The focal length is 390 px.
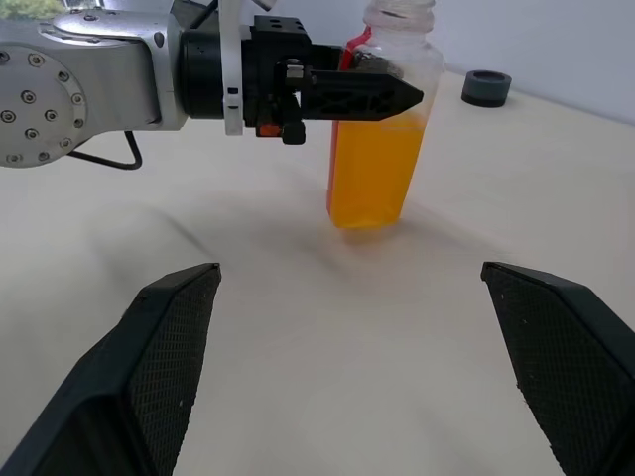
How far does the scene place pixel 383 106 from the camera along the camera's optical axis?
23.0 centimetres

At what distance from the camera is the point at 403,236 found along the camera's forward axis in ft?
1.03

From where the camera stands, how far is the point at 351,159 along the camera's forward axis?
0.885 ft

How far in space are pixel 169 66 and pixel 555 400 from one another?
8.45 inches

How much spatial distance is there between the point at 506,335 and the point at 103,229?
1.015ft

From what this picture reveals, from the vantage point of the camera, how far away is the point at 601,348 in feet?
0.20

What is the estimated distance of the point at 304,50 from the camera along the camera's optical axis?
8.40 inches

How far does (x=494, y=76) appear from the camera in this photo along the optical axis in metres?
0.57

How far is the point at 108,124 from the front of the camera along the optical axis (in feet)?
0.68

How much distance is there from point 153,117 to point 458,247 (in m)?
0.23

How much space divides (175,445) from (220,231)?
9.89 inches

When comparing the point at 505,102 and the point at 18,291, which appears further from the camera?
the point at 505,102

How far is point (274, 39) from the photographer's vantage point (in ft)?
0.68

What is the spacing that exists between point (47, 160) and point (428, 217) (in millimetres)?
273

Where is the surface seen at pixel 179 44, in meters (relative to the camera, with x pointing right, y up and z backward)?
(-0.073, 0.106, -0.207)

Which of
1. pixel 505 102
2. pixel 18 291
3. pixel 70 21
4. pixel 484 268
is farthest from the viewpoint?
pixel 505 102

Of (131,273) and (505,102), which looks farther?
(505,102)

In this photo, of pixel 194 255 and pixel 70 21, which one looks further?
pixel 194 255

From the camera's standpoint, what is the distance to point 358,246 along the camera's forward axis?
302 mm

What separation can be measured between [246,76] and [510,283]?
176 millimetres

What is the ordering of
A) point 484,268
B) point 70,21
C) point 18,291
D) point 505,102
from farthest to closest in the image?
point 505,102 → point 18,291 → point 70,21 → point 484,268

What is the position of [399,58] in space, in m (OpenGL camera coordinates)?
(0.050, 0.107, -0.227)

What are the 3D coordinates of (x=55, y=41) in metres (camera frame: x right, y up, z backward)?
(-0.123, 0.094, -0.180)
